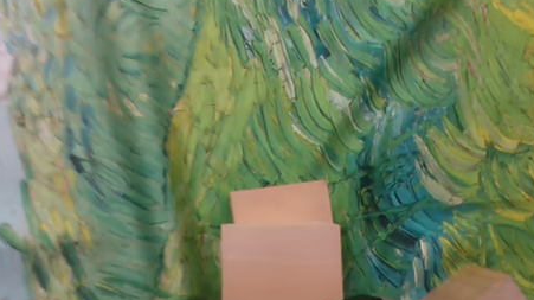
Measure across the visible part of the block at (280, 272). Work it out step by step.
True size ≈ 7.1 cm
Edges: (222, 273), (342, 271)
Size in the image = √((342 - 222)² + (273 - 271)²) = 120 px
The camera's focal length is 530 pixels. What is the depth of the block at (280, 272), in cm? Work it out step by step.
Depth = focal length × true size / size in the image = 530 × 7.1 / 120 = 31.4 cm
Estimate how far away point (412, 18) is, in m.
0.402
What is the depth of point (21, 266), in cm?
36.0
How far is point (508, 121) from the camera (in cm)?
41.3
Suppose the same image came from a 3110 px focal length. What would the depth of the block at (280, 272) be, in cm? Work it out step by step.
Depth = focal length × true size / size in the image = 3110 × 7.1 / 120 = 184.0 cm
